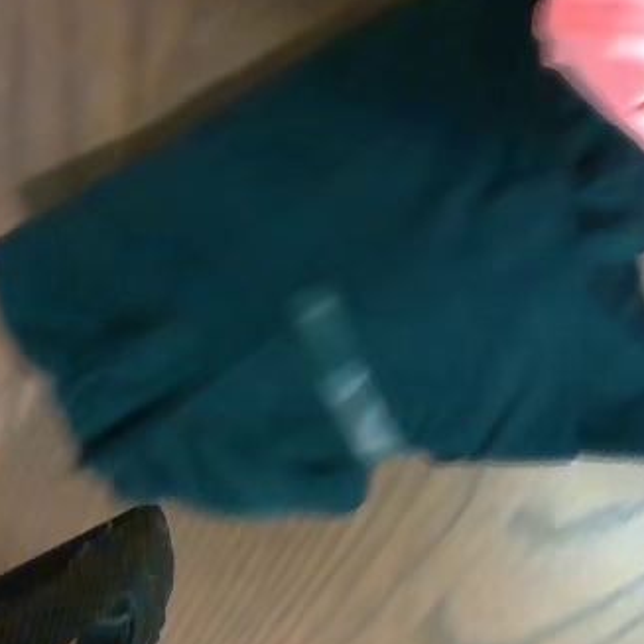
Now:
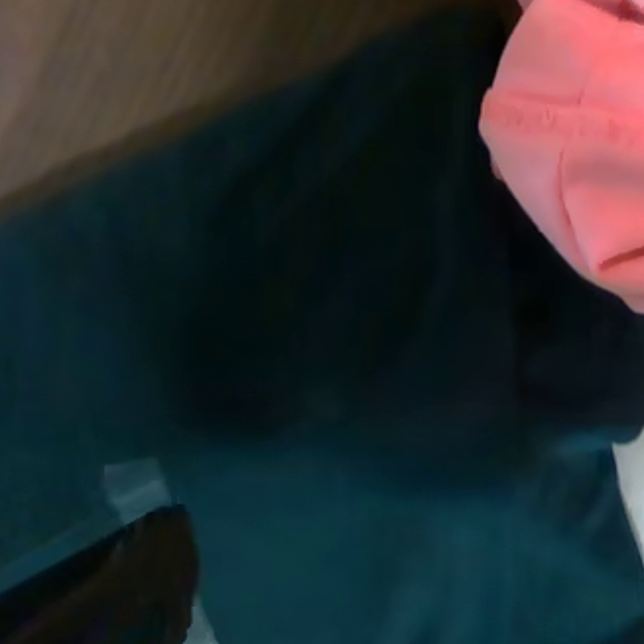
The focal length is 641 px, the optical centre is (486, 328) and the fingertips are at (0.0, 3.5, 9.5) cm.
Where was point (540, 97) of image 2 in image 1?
[589, 5]
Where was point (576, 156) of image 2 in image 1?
[620, 39]
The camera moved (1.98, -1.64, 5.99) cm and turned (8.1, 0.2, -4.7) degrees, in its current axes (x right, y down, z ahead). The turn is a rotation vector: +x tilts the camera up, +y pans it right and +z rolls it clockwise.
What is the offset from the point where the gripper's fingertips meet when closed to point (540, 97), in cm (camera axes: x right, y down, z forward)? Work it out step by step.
Match in image 1: (589, 5)
Lens distortion: small
Without the rotation = (589, 5) rotated by (-8.1, -0.2, 4.7) degrees = (602, 120)
Parallax in x = 602 - 540 = 62 px
Pixels from centre = 602 - 486 = 116 px
Depth = (focal length · move right - pixels from centre · move ahead) / parallax = (641 · 1.98 - 116 · 5.99) / 62 = (1269.18 - 694.84) / 62 = 574.34 / 62 = 9.3 cm
Right of the camera = (x - centre x) · depth / focal length = (540 - 486) · 9.3 / 641 = 0.8 cm
Down from the camera = (y - centre y) · depth / focal length = (97 - 328) · 9.3 / 641 = -3.4 cm
From the fingertips = (right, down, depth) - fingertips = (0.8, -3.4, 9.3) - (0.0, 3.5, 9.5) = (0.8, -6.9, -0.2) cm
Would the fingertips close on that exact spot? no
